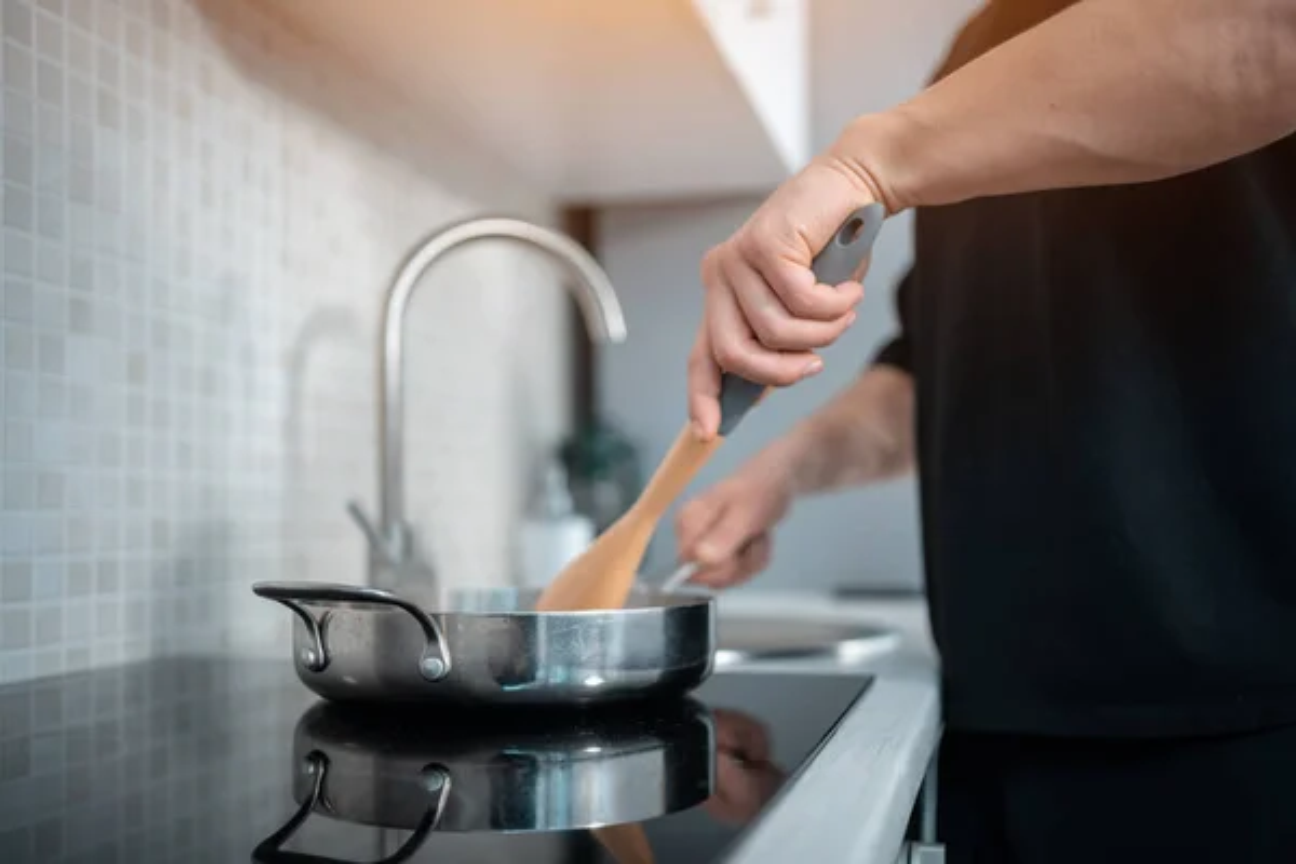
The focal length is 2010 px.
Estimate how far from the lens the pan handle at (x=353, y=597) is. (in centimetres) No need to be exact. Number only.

94

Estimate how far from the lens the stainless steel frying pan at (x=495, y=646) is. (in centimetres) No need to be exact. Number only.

95

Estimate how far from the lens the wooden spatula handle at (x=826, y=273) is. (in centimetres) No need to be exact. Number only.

97

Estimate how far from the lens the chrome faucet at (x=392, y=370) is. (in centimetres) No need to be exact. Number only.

141

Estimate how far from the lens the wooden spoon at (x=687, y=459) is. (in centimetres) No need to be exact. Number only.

107

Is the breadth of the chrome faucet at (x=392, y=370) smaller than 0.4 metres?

Yes

